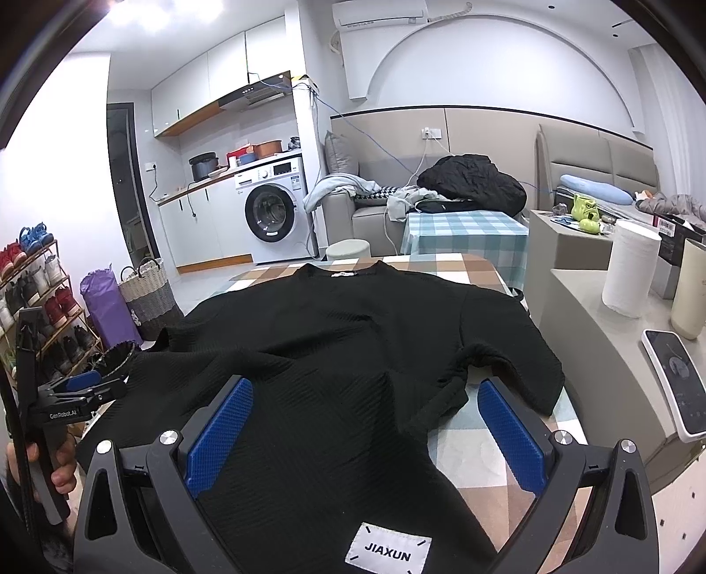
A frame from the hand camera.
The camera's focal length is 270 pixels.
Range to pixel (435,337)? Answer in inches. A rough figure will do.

Maybe 15 inches.

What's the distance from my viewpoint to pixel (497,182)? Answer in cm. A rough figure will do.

The camera is 167 centimeters from pixel (497,182).

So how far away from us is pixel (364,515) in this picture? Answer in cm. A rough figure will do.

It's about 19 centimeters away.

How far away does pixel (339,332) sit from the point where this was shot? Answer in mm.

About 417 millimeters.

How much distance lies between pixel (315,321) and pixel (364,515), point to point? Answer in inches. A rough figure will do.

Estimated: 13 inches.

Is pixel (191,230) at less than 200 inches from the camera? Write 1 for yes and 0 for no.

1

